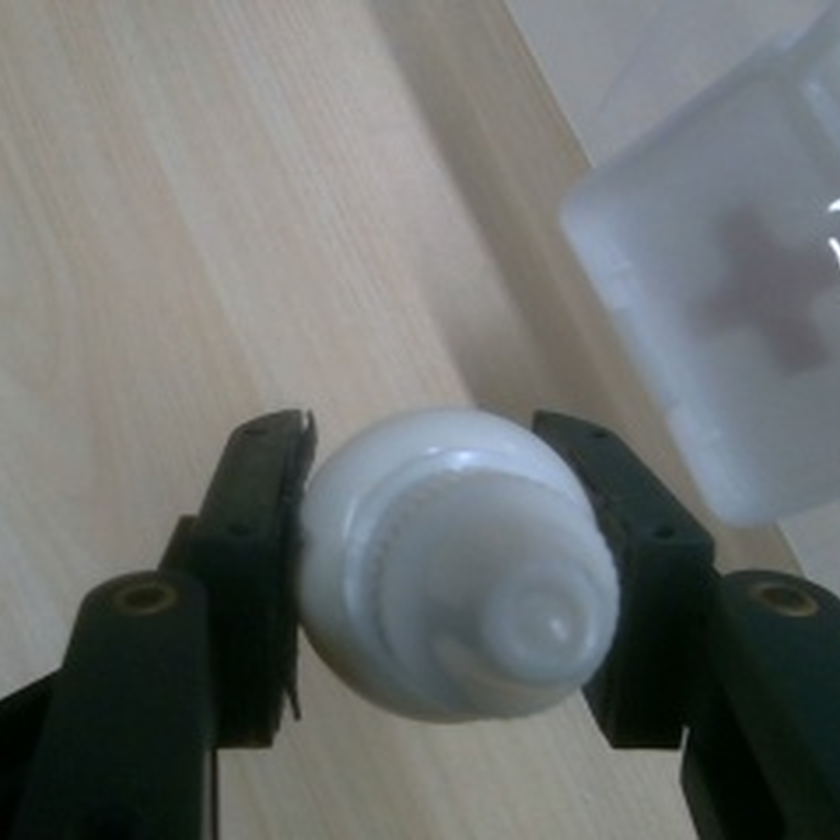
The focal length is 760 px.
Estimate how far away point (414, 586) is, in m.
0.073
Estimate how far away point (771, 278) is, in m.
0.125
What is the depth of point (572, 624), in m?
0.067
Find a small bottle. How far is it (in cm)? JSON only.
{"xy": [456, 565], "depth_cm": 7.1}
